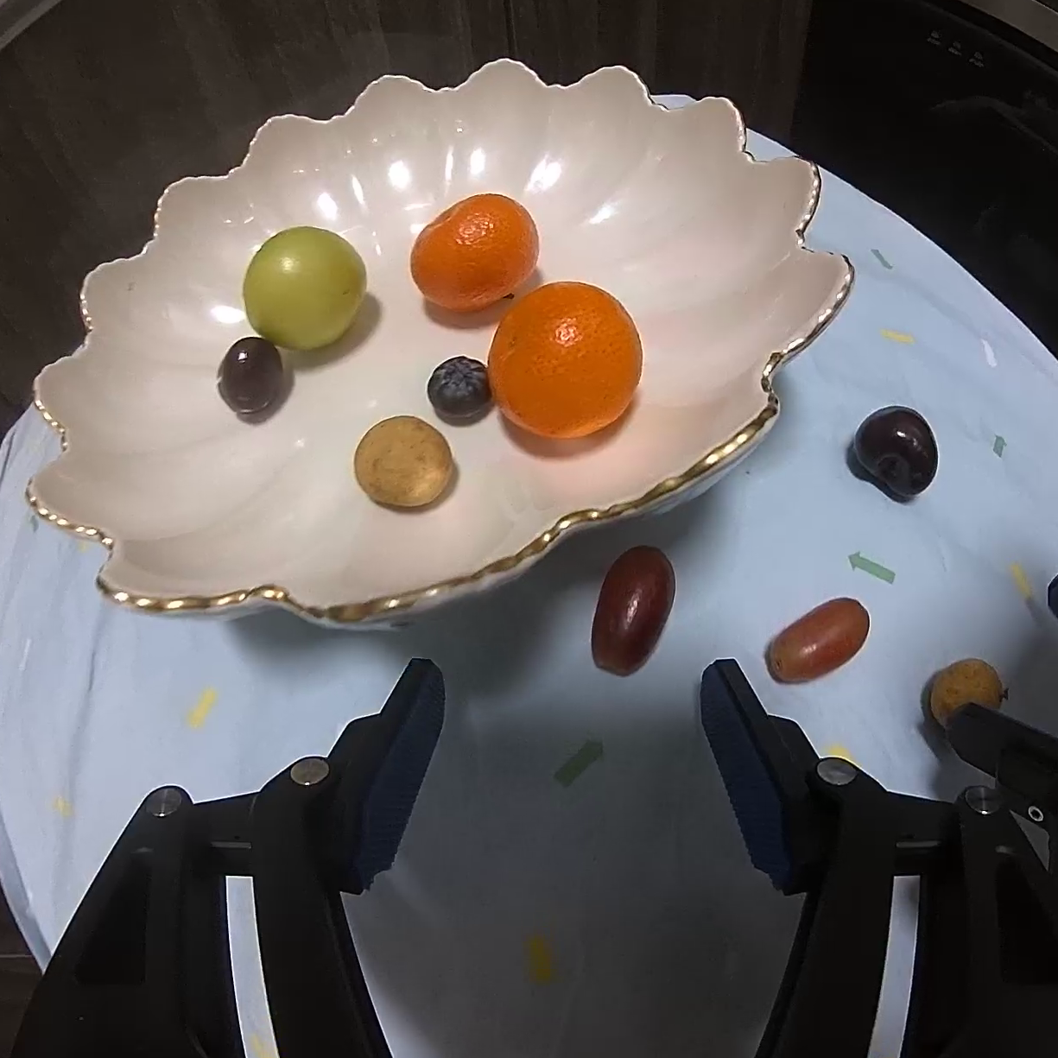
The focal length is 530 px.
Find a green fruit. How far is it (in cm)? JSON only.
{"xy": [307, 279], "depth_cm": 15.3}
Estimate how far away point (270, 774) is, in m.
0.12
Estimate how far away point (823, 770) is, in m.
0.07
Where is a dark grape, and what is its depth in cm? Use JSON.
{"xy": [249, 373], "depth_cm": 15.6}
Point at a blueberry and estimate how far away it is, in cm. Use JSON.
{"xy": [459, 392], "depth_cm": 15.7}
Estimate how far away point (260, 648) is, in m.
0.14
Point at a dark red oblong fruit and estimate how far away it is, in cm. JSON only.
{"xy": [637, 587], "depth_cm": 13.3}
